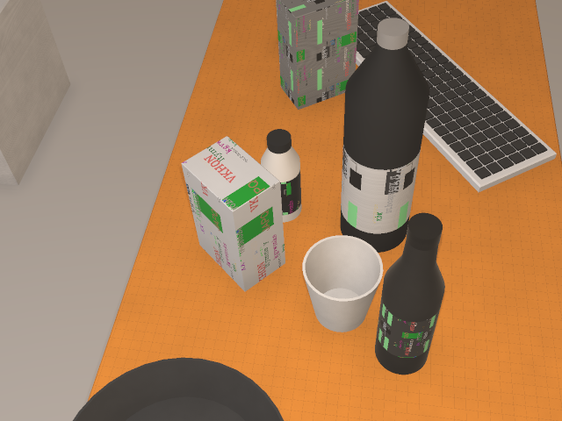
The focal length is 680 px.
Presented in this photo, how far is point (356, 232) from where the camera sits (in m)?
0.854

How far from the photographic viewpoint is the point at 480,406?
0.735 m

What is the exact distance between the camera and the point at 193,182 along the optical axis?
0.772 m

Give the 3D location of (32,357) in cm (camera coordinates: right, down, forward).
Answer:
(-58.6, 34.6, 158.1)

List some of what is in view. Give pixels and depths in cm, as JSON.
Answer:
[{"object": "keyboard", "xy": [461, 110], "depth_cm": 100.9}, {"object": "bottle", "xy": [382, 139], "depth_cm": 71.7}, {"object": "box", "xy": [236, 211], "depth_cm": 72.5}]

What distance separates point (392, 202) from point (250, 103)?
35.8 cm

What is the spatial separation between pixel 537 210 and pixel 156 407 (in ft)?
1.793

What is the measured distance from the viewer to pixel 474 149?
95.6 cm

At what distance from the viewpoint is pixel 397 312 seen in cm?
67.1

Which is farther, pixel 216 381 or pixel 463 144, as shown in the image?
pixel 463 144

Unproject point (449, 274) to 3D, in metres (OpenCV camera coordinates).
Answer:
(0.208, 0.080, 0.845)

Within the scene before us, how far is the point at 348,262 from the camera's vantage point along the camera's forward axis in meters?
0.802

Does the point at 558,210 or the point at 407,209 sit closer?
the point at 407,209

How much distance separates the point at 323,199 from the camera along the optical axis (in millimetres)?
932

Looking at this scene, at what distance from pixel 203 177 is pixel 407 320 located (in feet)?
0.884

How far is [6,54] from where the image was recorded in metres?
1.814

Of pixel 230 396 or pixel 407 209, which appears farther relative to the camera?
pixel 407 209

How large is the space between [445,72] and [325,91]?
194 millimetres
